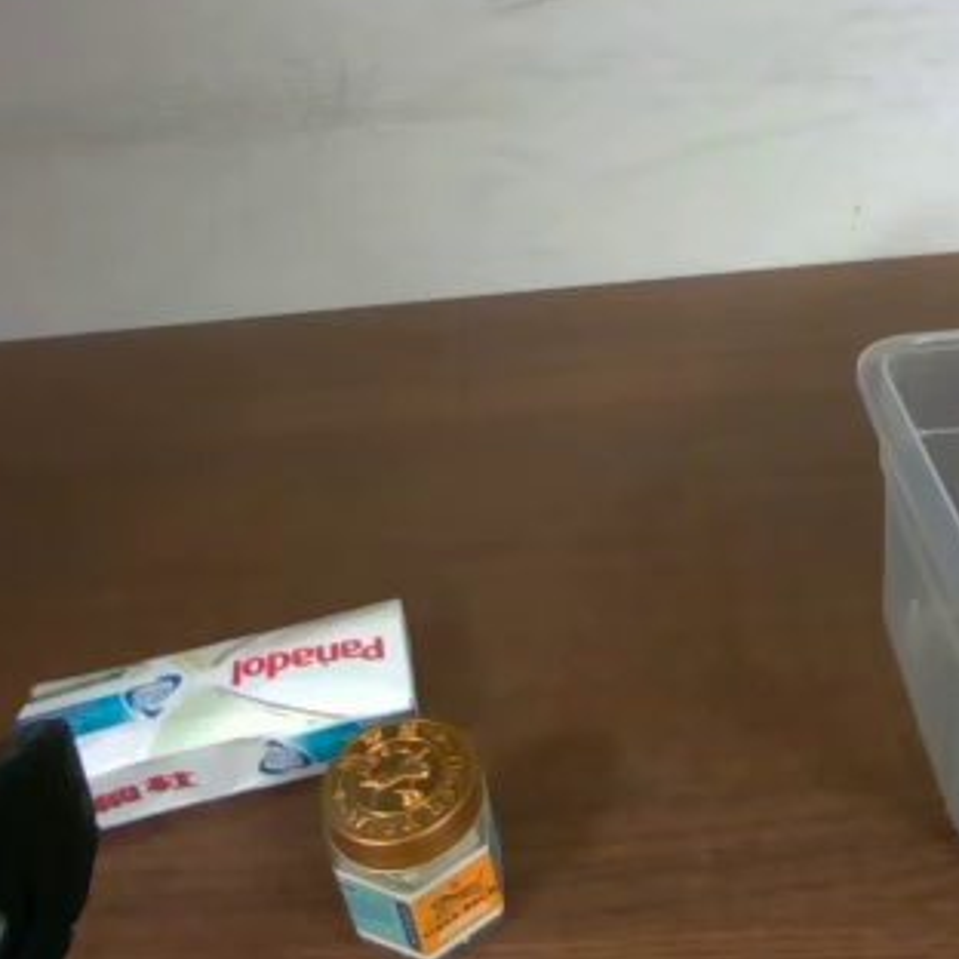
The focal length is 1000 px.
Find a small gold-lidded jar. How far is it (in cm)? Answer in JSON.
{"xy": [410, 825], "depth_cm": 23.4}
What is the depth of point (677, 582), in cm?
37.5
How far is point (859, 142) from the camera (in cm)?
58.6
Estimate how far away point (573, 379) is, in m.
0.524
